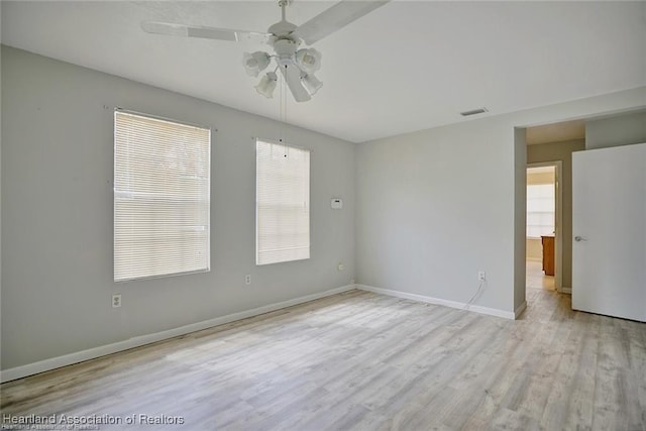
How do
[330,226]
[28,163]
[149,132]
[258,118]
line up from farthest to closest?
[330,226] → [258,118] → [149,132] → [28,163]

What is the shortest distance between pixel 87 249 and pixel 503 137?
473 cm

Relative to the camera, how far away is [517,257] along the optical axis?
4.01 meters

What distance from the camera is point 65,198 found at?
8.83 feet

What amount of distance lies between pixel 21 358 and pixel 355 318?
315 cm

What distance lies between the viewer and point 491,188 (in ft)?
13.5

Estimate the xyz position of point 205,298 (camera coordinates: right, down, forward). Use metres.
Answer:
(-1.34, 0.94, 3.59)

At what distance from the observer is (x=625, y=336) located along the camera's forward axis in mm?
3309

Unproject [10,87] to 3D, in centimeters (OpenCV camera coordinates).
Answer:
(-243, -100, 245)

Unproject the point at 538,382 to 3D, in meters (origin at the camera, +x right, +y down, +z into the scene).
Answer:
(1.66, 1.29, 2.43)

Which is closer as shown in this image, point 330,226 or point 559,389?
point 559,389

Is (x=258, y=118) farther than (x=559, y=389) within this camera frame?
Yes

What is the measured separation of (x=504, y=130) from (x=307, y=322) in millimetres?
3440

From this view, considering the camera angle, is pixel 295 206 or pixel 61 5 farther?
pixel 295 206

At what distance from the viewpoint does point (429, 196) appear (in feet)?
15.4

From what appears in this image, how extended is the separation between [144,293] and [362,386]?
7.40 feet

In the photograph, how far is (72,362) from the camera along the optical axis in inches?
106

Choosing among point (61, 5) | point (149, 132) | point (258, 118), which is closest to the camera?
point (61, 5)

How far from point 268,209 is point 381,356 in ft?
7.63

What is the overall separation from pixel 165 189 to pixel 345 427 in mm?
2726

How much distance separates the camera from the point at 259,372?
2.58 metres

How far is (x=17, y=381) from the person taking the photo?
242cm

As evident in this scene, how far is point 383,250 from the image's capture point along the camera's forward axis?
207 inches
